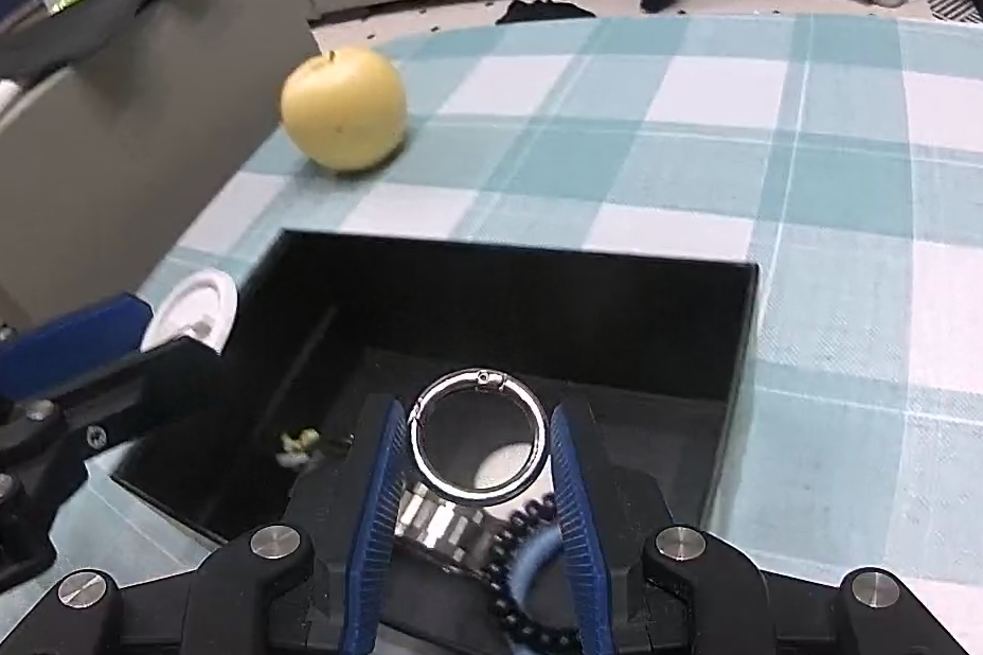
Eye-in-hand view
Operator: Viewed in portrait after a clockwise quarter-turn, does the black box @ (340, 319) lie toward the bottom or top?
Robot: Top
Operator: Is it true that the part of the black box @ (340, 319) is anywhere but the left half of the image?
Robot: No
